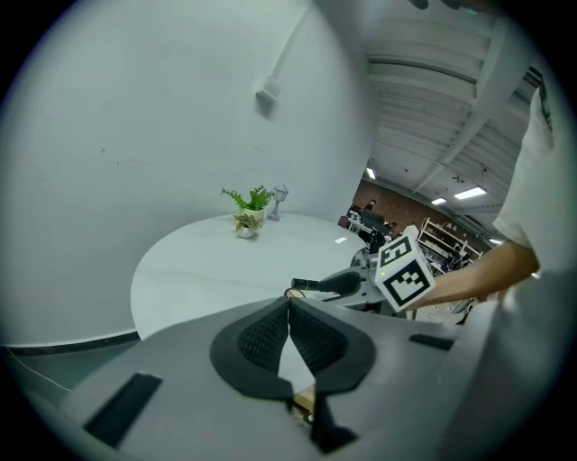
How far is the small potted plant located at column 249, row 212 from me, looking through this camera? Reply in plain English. Looking through the camera, the small potted plant located at column 249, row 212 is about 0.50 m away.
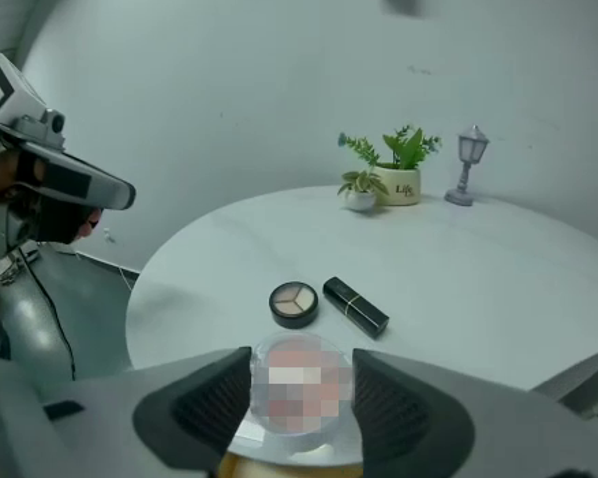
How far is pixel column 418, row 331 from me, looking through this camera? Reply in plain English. Looking through the camera, pixel column 418, row 331 is about 0.18 m away.
